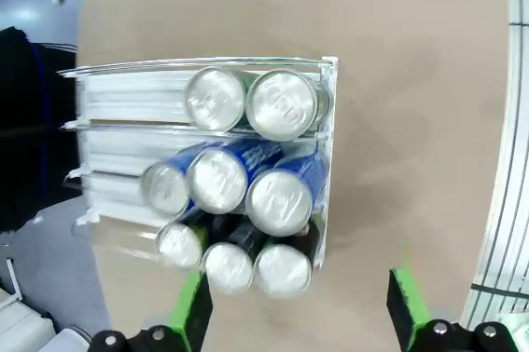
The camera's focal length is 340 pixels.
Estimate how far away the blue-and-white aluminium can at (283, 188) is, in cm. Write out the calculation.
Actual span: about 4.9 cm
Edge pixels: (257, 176), (315, 203)
Span in pixels = sqrt((315 - 257)^2 + (203 - 176)^2) = 64 px
Depth = focal length * actual span / span in pixels = 340 * 4.9 / 64 = 26.0 cm
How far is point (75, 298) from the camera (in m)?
1.76
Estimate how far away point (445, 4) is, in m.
0.32
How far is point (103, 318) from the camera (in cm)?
173.7
